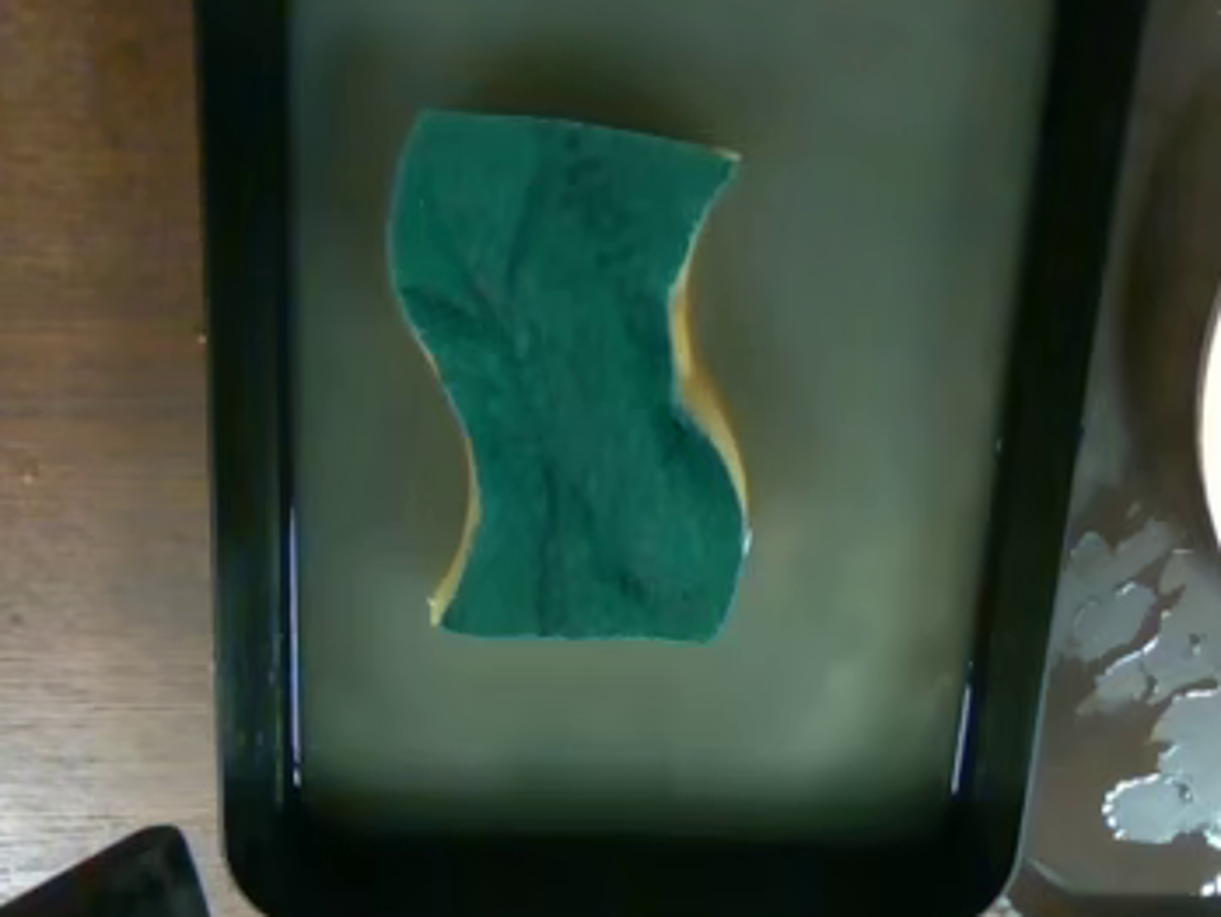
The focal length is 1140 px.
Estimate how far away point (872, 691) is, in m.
0.30
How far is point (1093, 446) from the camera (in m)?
0.30
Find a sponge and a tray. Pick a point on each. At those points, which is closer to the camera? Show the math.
Sponge: at (551, 211), depth ≈ 23.9 cm
Tray: at (746, 789), depth ≈ 30.6 cm
Comparison: 23.9 < 30.6
Closer to the camera: sponge
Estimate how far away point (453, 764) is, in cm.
29.6
